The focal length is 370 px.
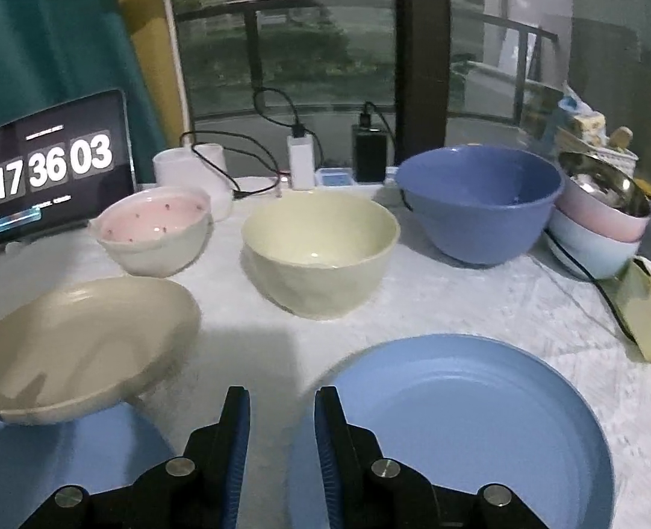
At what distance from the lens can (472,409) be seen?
21.2cm

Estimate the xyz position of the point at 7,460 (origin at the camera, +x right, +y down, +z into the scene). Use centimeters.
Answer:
(-21.1, 12.8, 15.3)

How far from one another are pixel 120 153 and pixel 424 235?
0.392 meters

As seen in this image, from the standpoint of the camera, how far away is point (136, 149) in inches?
18.29

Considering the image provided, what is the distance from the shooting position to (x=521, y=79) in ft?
1.779

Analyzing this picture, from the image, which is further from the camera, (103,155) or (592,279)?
(103,155)

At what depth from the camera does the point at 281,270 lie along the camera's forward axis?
0.249m

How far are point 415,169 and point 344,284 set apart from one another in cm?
18.7

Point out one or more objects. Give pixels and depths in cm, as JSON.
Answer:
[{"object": "tablet", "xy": [50, 164], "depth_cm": 38.7}, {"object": "counter", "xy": [226, 321], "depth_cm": 29.0}]

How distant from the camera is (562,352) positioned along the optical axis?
0.837 ft

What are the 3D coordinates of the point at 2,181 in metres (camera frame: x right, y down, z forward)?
(-0.439, -0.132, 0.361)

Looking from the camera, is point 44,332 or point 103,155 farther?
point 103,155

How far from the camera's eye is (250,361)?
0.842 feet

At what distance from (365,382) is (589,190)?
32.2 centimetres

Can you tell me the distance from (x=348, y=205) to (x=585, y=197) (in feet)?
0.737

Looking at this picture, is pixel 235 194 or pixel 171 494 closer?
pixel 171 494

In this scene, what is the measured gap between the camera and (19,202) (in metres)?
0.374

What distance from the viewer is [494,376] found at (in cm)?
22.7
